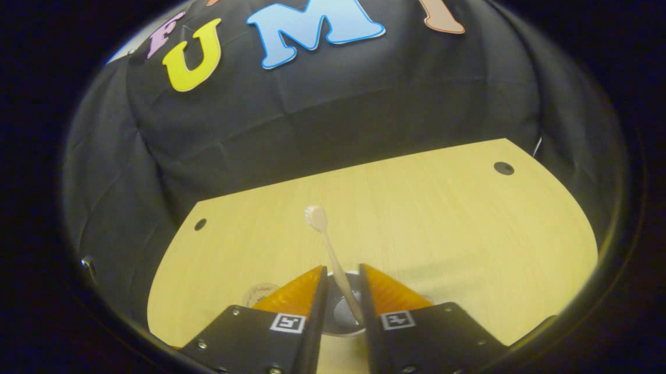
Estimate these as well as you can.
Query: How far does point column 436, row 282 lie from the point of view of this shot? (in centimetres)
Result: 19.1
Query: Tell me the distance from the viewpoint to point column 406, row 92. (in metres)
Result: 0.412
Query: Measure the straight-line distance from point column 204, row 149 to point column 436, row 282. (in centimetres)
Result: 78.8
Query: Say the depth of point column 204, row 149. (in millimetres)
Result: 570
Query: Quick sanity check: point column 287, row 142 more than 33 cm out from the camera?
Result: Yes.
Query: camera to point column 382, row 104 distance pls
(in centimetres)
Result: 44.2
